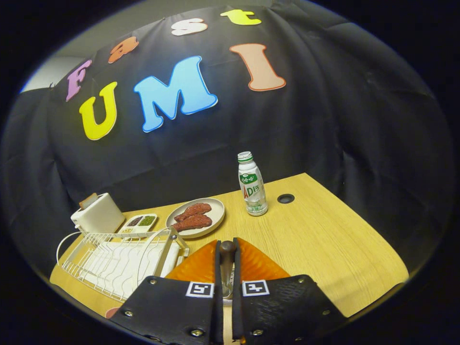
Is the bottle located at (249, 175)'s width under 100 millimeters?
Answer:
yes
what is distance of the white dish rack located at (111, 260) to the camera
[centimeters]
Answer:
30.9 centimeters
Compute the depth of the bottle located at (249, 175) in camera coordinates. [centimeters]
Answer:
35.4 centimeters
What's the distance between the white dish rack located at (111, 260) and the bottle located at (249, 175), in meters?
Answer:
0.498 meters
